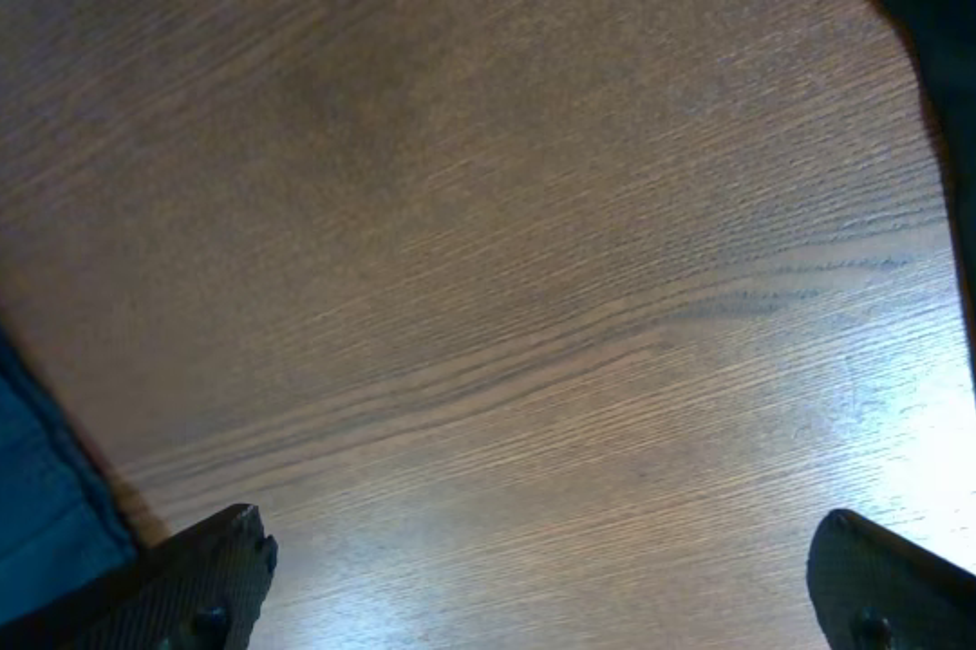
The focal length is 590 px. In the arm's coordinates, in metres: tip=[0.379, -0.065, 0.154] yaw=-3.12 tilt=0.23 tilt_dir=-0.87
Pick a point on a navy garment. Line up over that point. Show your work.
Navy garment: pixel (47, 535)
Spot straight below the gripper: (596, 311)
Offset right in the image ≈ -0.308 m
Offset up in the image ≈ -0.144 m
Image right, in the arm's axes = (cos(yaw), sin(yaw)) = (cos(-3.12), sin(-3.12)) = (-1.000, -0.022)
Image up, in the arm's axes = (-sin(yaw), cos(yaw)) = (0.022, -1.000)
Move = offset right × image right + offset up × image up = -0.308 × (-1.000, -0.022) + (-0.144) × (0.022, -1.000) = (0.305, 0.151) m
Goal = tip + move = (0.379, -0.065) + (0.305, 0.151) = (0.684, 0.086) m
Length of the move = √(0.305² + 0.151²) = 0.340 m
Already lined up (within 0.02 m)? 0.340 ≥ 0.02, so no
